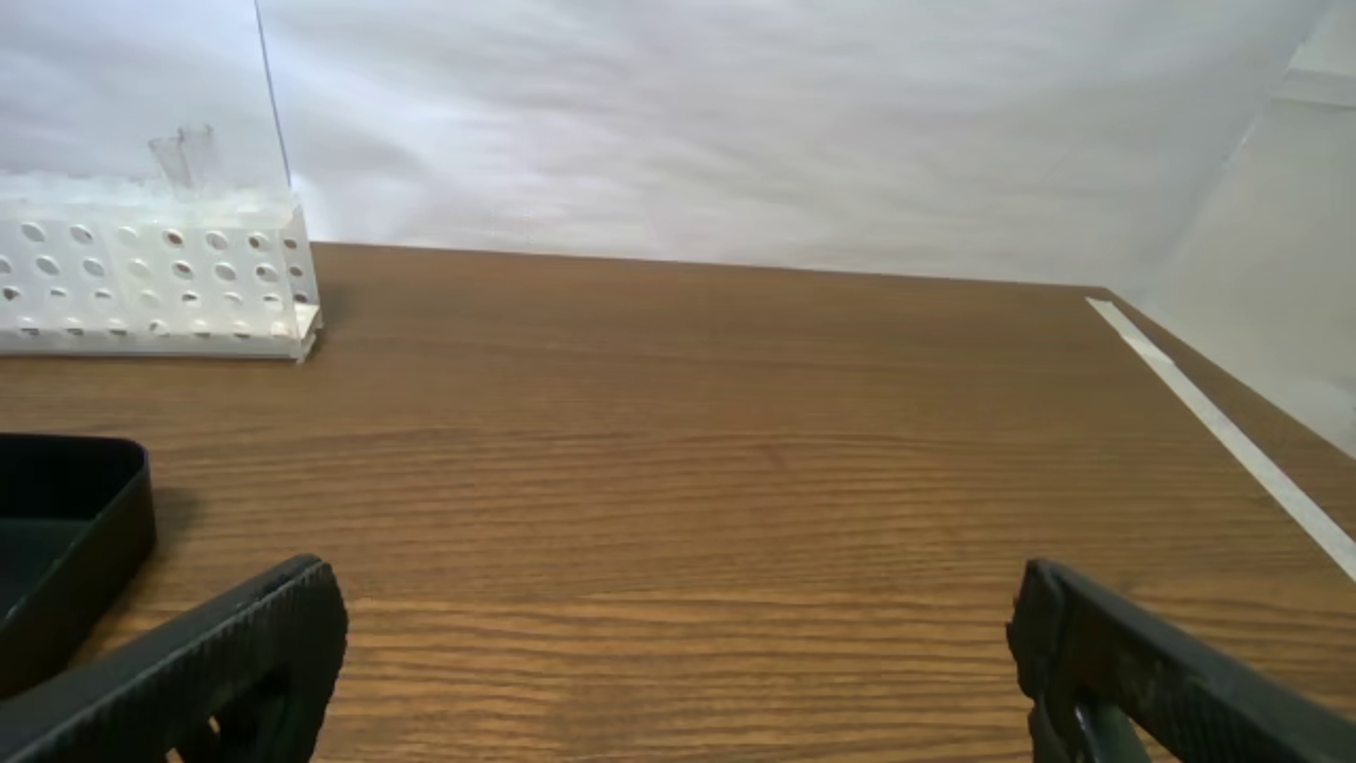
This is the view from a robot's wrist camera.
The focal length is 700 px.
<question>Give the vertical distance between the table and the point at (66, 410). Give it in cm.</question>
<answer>0.0 cm</answer>
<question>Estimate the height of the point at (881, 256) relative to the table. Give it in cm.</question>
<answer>1.9 cm</answer>
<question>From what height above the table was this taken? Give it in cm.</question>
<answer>24.9 cm</answer>
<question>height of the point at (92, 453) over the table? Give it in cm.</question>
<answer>3.7 cm</answer>
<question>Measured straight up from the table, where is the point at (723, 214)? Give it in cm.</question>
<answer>4.8 cm</answer>
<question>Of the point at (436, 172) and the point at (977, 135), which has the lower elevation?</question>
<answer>the point at (436, 172)</answer>
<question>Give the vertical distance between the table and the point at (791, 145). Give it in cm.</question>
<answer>11.3 cm</answer>
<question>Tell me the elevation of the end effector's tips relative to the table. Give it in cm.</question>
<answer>16.9 cm</answer>
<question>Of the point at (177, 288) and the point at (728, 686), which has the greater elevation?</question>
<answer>the point at (177, 288)</answer>
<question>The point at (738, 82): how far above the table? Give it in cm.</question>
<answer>15.8 cm</answer>
